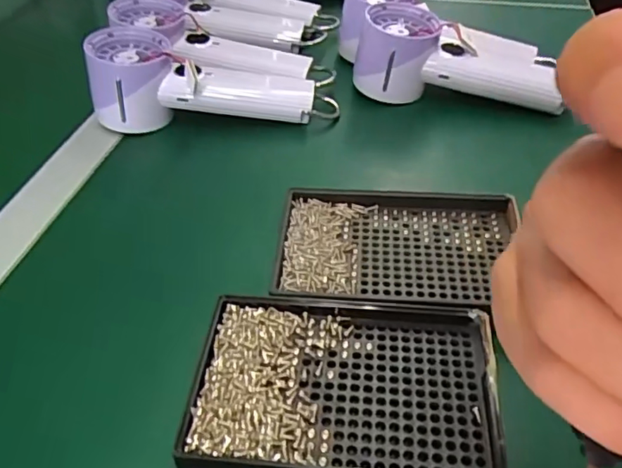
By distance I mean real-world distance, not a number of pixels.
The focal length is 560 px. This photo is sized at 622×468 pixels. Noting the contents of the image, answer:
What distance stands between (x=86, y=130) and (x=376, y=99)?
0.24 m

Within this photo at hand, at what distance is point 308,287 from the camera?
0.30 meters

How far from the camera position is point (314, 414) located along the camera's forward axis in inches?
9.99

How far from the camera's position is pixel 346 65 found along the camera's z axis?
0.53m

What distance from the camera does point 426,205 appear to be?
0.36 m

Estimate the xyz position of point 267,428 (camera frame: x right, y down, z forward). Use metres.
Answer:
(-0.019, 0.085, 0.246)

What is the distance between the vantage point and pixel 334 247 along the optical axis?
0.33 m

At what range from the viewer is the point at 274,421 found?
9.81 inches

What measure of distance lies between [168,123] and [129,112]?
0.110ft

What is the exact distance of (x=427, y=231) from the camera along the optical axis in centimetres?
34.3

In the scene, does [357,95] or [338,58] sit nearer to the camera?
[357,95]

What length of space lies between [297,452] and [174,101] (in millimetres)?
304

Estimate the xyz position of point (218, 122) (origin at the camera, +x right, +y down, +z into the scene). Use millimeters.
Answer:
(-76, -91, 457)

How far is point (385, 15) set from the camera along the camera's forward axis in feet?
1.56

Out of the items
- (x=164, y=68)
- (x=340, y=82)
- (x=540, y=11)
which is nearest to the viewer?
(x=164, y=68)

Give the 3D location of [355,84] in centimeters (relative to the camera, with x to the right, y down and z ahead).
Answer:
(3.9, -13.1, 49.0)

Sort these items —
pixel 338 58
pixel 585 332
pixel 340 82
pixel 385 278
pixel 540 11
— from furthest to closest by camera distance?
pixel 540 11, pixel 338 58, pixel 340 82, pixel 385 278, pixel 585 332

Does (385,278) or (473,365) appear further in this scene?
(385,278)

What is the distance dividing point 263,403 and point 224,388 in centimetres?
2.0

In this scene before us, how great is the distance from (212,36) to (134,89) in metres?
0.10

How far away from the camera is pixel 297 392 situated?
26.2 centimetres

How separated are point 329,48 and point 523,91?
0.19 meters
